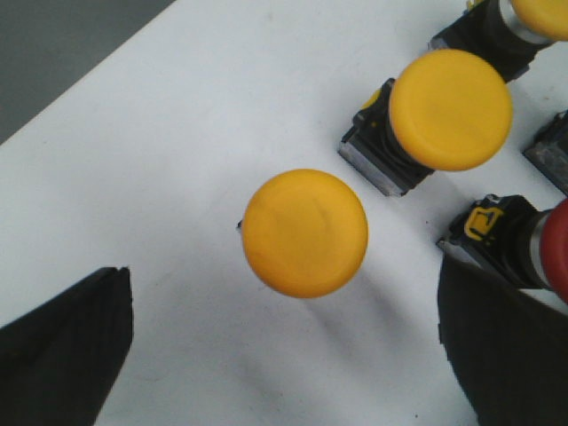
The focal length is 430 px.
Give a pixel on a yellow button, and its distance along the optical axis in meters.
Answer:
[306,232], 0.128 meters

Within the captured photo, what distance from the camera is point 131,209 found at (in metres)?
0.198

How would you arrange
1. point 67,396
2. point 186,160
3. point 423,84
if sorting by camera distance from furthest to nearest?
point 186,160 > point 423,84 > point 67,396

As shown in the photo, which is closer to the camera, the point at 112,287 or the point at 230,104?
the point at 112,287

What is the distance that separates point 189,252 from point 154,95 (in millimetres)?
75

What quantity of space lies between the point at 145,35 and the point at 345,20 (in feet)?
0.314

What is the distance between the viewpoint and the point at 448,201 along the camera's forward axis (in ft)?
0.685

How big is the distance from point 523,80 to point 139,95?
18.7 centimetres

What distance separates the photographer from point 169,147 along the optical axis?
0.662ft

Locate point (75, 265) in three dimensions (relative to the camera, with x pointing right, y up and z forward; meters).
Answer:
(-0.092, -0.032, 0.193)

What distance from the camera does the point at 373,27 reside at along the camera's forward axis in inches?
8.45

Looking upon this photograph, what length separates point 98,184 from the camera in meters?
0.198

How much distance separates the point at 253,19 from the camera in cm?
21.0

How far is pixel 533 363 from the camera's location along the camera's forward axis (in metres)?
0.071

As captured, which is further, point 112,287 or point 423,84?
point 423,84

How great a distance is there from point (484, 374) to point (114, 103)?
182 millimetres

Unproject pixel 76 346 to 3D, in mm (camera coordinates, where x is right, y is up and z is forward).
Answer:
(-36, -26, 76)

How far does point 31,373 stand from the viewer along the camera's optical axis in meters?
0.063
